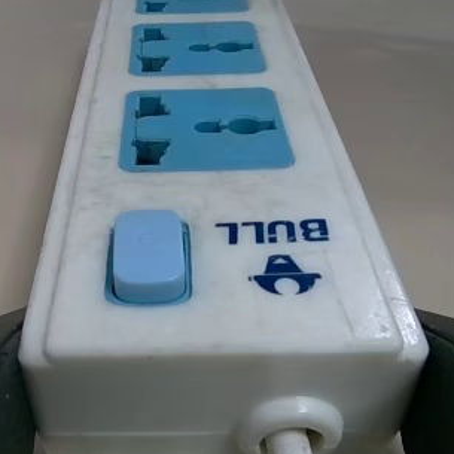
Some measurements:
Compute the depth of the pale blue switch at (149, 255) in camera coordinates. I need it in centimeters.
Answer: 8.7
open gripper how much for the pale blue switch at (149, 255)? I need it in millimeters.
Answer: 12
